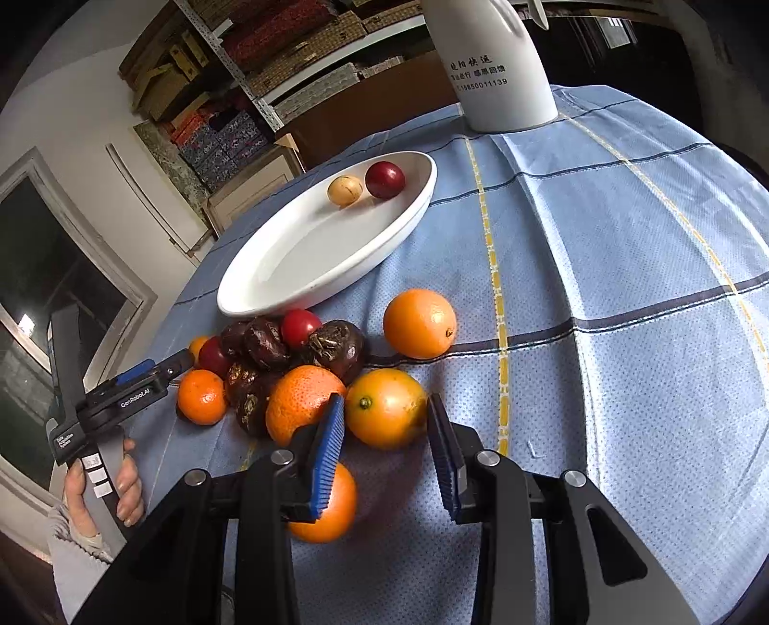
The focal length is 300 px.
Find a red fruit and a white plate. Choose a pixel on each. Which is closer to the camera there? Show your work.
Red fruit: at (300, 324), depth ≈ 19.3 cm
White plate: at (313, 248), depth ≈ 29.8 cm
Compare the depths: 19.3 < 29.8
Closer to the camera: red fruit
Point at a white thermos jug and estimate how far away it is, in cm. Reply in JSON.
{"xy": [498, 90], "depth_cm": 25.9}
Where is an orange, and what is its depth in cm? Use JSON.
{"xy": [300, 395], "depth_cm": 12.6}
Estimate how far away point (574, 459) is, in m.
0.091
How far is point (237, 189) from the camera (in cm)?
118.5
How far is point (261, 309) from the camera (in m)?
0.197
